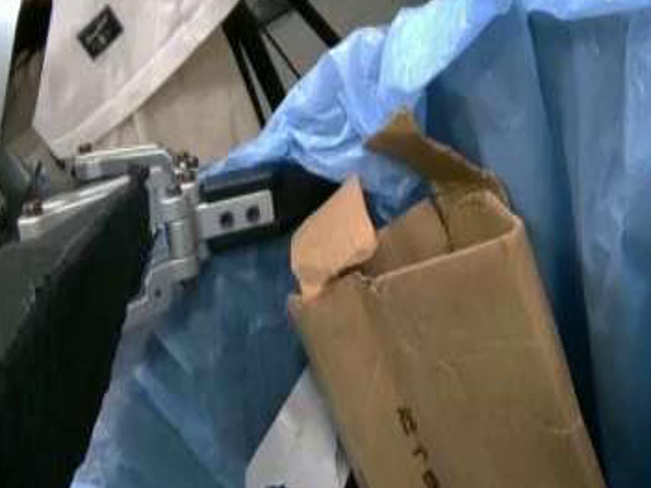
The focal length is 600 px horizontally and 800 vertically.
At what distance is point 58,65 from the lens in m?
0.764

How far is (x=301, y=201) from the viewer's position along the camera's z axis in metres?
0.222

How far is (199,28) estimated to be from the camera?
0.760 metres

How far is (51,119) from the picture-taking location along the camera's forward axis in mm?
795

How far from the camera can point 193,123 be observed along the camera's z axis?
803mm

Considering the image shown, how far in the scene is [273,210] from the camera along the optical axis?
222 mm

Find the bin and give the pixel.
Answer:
(616, 93)

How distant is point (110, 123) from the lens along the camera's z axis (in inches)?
31.42
